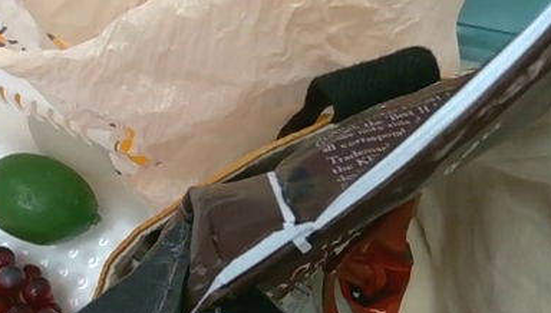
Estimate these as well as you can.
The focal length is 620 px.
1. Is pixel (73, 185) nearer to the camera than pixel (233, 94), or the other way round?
pixel (233, 94)
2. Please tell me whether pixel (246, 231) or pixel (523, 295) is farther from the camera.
pixel (523, 295)
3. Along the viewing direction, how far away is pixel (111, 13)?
around 37.3 cm
